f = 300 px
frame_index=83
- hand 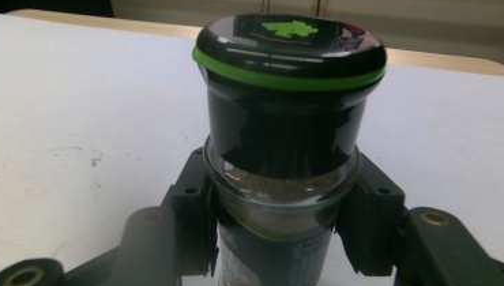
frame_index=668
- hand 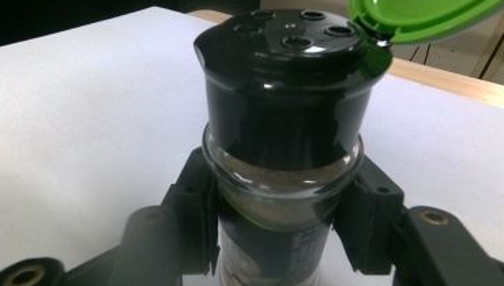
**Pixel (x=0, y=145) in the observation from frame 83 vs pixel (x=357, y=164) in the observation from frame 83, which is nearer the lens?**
pixel (x=357, y=164) in the observation from frame 83

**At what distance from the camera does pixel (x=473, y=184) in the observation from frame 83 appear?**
7.2 inches

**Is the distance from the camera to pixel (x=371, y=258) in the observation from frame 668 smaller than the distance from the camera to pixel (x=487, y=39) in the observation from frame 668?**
yes

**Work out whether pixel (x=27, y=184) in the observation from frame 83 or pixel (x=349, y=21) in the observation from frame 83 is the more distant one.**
pixel (x=349, y=21) in the observation from frame 83

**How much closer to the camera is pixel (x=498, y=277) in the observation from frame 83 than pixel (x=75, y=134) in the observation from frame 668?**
6.2 inches

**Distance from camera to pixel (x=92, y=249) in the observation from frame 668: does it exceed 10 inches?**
no

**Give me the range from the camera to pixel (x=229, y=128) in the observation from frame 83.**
2.4 inches

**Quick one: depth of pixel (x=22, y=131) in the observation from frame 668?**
8.2 inches

